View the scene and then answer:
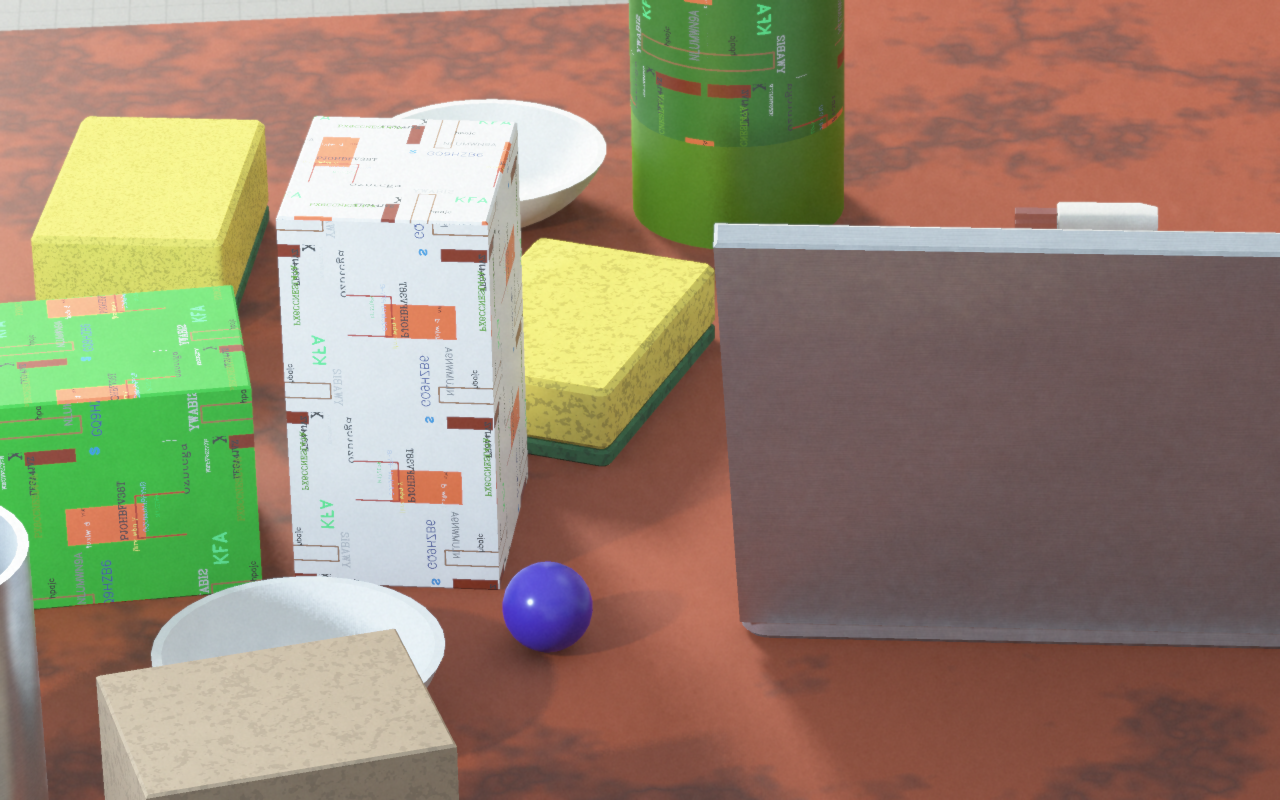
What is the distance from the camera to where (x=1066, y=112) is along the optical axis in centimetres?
199.5

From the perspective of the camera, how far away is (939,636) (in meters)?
1.646

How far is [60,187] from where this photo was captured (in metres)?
1.860

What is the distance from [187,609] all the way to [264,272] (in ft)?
0.935

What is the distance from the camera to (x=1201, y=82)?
2.017 m

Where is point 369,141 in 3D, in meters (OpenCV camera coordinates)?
(-0.084, -0.081, 1.677)

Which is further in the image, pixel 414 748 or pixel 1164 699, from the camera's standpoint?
pixel 1164 699

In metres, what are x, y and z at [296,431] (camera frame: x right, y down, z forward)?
(-0.106, 0.010, 1.663)

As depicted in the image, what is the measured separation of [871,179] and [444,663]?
0.372 metres

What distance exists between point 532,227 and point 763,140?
9.5 cm

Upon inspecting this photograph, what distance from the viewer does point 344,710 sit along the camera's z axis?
148.8 centimetres

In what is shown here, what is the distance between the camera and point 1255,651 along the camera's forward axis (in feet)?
5.384

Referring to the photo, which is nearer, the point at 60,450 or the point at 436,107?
the point at 60,450

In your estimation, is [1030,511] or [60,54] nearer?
[1030,511]

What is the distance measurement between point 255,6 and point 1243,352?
2.190 meters

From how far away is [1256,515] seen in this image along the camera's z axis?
1.578 meters

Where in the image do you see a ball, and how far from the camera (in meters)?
(547, 606), 1.631 meters

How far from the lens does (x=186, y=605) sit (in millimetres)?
1677
